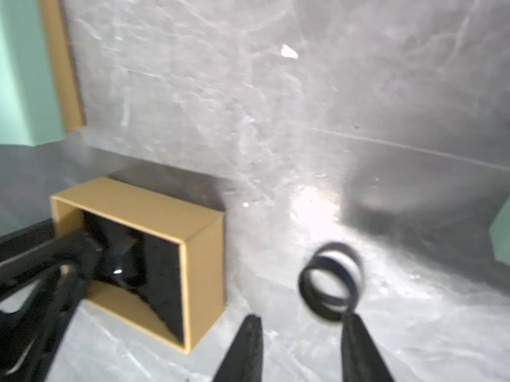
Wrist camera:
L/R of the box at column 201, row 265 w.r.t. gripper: Left.
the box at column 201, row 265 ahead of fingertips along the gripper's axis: 38 millimeters.
